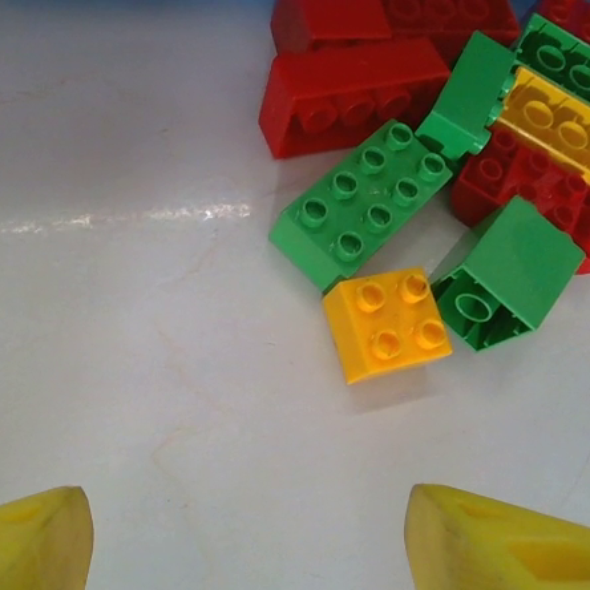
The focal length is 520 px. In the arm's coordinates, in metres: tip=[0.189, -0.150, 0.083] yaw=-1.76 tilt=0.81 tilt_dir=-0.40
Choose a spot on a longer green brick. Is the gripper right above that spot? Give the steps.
Longer green brick: pixel (574, 65)
Where the gripper would land: (198, 507)
Error right in the image ≈ 0.157 m
Error up in the image ≈ 0.180 m
Image right, in the arm's axes = (cos(yaw), sin(yaw)) = (cos(-1.76), sin(-1.76)) = (-0.188, -0.982)
Image up, in the arm's axes = (-sin(yaw), cos(yaw)) = (0.982, -0.188)
Move = error right × image right + error up × image up = 0.157 × (-0.188, -0.982) + 0.180 × (0.982, -0.188) = (0.147, -0.188) m
New position = tip + move = (0.189, -0.150) + (0.147, -0.188) = (0.336, -0.338) m
Distance to move = √(0.147² + (-0.188)²) = 0.239 m
Lined up (within 0.02 m)? 0.239 ≥ 0.02, so no
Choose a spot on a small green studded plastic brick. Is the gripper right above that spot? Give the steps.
Small green studded plastic brick: pixel (468, 106)
Where the gripper would land: (198, 507)
Error right in the image ≈ 0.089 m
Error up in the image ≈ 0.135 m
Image right, in the arm's axes = (cos(yaw), sin(yaw)) = (cos(-1.76), sin(-1.76)) = (-0.188, -0.982)
Image up, in the arm's axes = (-sin(yaw), cos(yaw)) = (0.982, -0.188)
Move = error right × image right + error up × image up = 0.089 × (-0.188, -0.982) + 0.135 × (0.982, -0.188) = (0.116, -0.113) m
New position = tip + move = (0.189, -0.150) + (0.116, -0.113) = (0.305, -0.263) m
Distance to move = √(0.116² + (-0.113)²) = 0.162 m
Lined up (within 0.02 m)? 0.162 ≥ 0.02, so no
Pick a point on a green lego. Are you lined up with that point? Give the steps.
Green lego: pixel (332, 229)
Where the gripper would land: (198, 507)
Error right in the image ≈ 0.039 m
Error up in the image ≈ 0.088 m
Image right, in the arm's axes = (cos(yaw), sin(yaw)) = (cos(-1.76), sin(-1.76)) = (-0.188, -0.982)
Image up, in the arm's axes = (-sin(yaw), cos(yaw)) = (0.982, -0.188)
Move = error right × image right + error up × image up = 0.039 × (-0.188, -0.982) + 0.088 × (0.982, -0.188) = (0.079, -0.055) m
New position = tip + move = (0.189, -0.150) + (0.079, -0.055) = (0.268, -0.205) m
Distance to move = √(0.079² + (-0.055)²) = 0.096 m
Lined up (within 0.02 m)? 0.096 ≥ 0.02, so no
